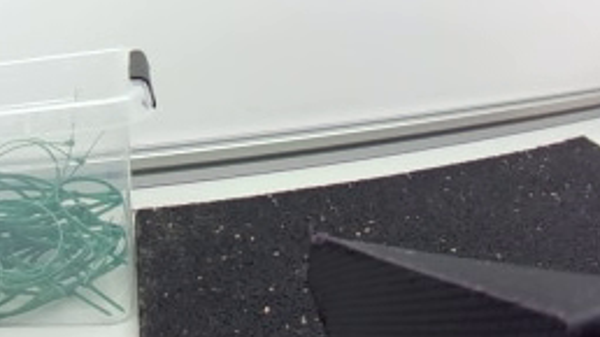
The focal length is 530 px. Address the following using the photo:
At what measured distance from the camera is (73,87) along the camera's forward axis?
1.417 feet

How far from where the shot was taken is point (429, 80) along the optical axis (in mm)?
710

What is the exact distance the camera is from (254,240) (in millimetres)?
462

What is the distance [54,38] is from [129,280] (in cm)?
32.2

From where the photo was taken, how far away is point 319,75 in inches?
25.77

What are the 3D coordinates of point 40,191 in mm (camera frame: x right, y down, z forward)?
(-160, 17, 301)

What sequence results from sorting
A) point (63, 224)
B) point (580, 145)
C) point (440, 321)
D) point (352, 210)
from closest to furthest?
point (440, 321) < point (63, 224) < point (352, 210) < point (580, 145)

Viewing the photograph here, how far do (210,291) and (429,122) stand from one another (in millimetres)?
406

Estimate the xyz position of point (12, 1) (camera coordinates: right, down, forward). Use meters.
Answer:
(-0.313, -0.187, 0.501)

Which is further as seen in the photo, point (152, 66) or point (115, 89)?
point (152, 66)

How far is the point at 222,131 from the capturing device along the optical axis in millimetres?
640

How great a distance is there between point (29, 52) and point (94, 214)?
31.4cm

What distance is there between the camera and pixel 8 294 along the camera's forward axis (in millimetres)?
332

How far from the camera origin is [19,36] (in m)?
0.518

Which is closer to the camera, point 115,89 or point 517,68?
point 115,89

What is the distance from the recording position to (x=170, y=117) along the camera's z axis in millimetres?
613

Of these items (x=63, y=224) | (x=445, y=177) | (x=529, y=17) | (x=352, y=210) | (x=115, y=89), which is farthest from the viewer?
(x=529, y=17)

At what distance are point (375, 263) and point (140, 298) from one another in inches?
12.88

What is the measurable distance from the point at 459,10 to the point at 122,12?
17.67 inches

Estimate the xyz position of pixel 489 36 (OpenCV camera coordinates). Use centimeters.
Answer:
(28.5, -17.8, 71.9)

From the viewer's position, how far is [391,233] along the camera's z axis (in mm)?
471

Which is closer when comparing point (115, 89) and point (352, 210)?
point (115, 89)
